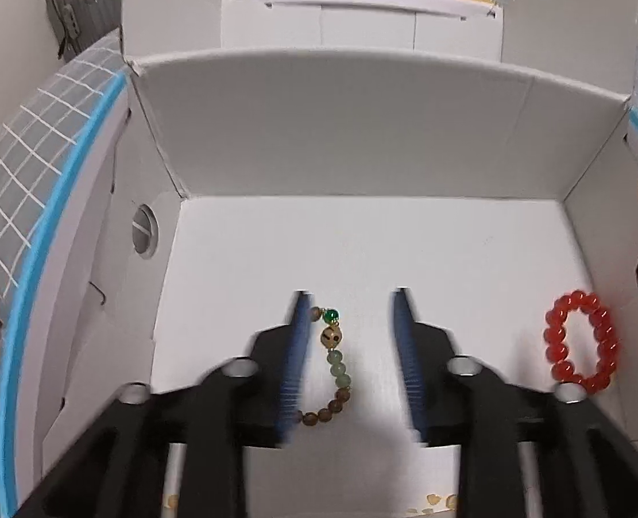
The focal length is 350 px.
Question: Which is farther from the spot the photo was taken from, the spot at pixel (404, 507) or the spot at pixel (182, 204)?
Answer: The spot at pixel (182, 204)

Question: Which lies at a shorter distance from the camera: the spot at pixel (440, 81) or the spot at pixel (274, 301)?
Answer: The spot at pixel (440, 81)

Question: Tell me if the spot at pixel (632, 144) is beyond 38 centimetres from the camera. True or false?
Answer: False

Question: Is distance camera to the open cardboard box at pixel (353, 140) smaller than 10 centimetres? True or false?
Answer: False

